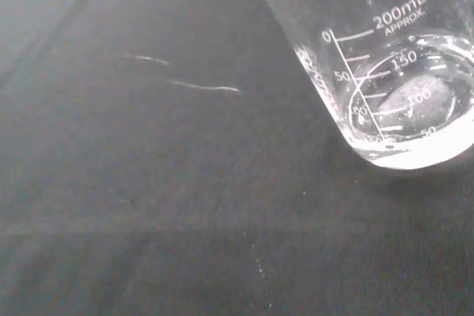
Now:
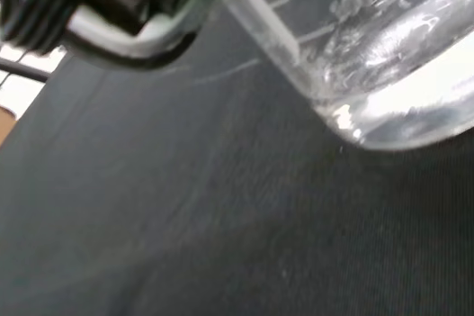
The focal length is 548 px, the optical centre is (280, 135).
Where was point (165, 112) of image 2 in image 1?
[146, 100]
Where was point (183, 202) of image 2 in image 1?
[173, 193]
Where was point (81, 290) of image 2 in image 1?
[76, 241]
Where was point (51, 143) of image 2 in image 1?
[7, 82]
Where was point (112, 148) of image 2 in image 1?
[90, 116]
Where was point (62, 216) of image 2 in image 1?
[40, 167]
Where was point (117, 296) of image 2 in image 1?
[116, 255]
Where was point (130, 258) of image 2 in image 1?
[126, 227]
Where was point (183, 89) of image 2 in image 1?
[165, 85]
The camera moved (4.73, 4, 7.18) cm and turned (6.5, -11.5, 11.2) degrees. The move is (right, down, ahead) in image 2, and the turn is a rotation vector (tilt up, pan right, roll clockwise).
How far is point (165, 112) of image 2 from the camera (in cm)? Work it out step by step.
In image 1: (146, 100)
Lens distortion: small
Without the rotation = (146, 100) rotated by (-6.5, 11.5, -11.2) degrees = (260, 178)
Parallax in x = 260 − 165 = 95 px
Pixels from centre = 260 − 280 = -20 px
Depth = (focal length × move right − pixels from centre × move ahead) / parallax = (548 × 4.73 − (-20) × 7.18) / 95 = (2592.04 − (-143.6)) / 95 = 2735.64 / 95 = 28.8 cm
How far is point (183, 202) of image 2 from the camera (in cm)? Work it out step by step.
In image 1: (173, 193)
Lens distortion: small
Without the rotation = (173, 193) rotated by (-6.5, 11.5, -11.2) degrees = (302, 264)
Parallax in x = 302 − 183 = 119 px
Pixels from centre = 302 − 280 = 22 px
Depth = (focal length × move right − pixels from centre × move ahead) / parallax = (548 × 4.73 − 22 × 7.18) / 119 = (2592.04 − 157.96) / 119 = 2434.08 / 119 = 20.5 cm
